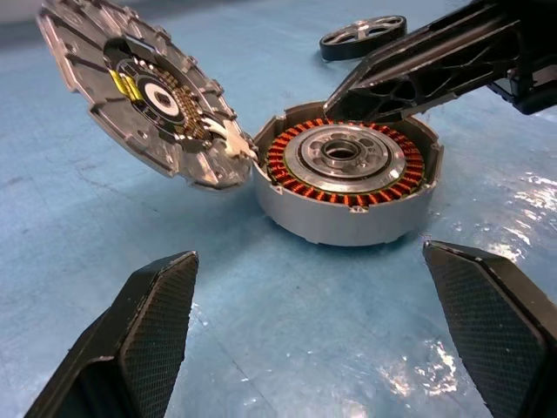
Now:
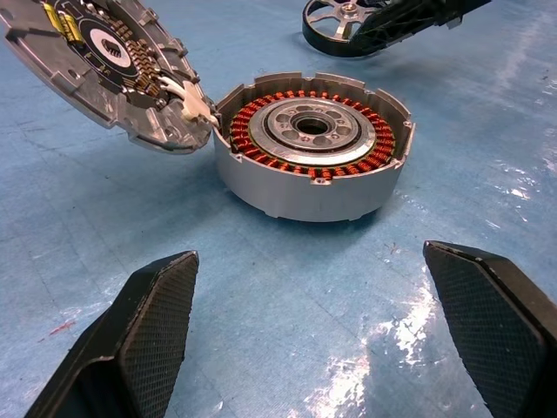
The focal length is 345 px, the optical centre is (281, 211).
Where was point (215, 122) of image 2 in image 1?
[254, 156]
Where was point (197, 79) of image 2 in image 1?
[235, 116]
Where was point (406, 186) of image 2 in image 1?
[438, 204]
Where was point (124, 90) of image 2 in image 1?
[176, 137]
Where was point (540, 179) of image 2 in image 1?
out of view
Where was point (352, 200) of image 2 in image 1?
[388, 224]
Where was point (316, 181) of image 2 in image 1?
[353, 209]
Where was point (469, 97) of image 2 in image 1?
[494, 108]
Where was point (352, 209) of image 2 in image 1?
[387, 232]
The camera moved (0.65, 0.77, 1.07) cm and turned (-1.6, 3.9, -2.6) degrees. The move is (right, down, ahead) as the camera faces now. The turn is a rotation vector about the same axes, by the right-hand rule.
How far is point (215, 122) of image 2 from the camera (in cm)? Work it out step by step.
Same point in image 1: (254, 156)
Lens distortion: small
With the camera's turn undone = (254, 156) rotated by (1.6, -3.9, 2.6) degrees = (233, 144)
Disparity in y = 144 - 122 = 22 px
Pixels from centre = 144 - 211 = -67 px
Depth = (focal length * move down - pixels from centre * move ahead) / disparity = (345 * 0.77 - (-67) * 1.07) / 22 = (265.65 - (-71.69)) / 22 = 337.34 / 22 = 15.3 cm
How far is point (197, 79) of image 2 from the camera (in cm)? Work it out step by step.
Same point in image 1: (235, 116)
Lens distortion: small
With the camera's turn undone = (235, 116) rotated by (1.6, -3.9, 2.6) degrees = (215, 102)
Disparity in y = 102 - 79 = 23 px
Pixels from centre = 102 - 211 = -109 px
Depth = (focal length * move down - pixels from centre * move ahead) / disparity = (345 * 0.77 - (-109) * 1.07) / 23 = (265.65 - (-116.63)) / 23 = 382.28 / 23 = 16.6 cm
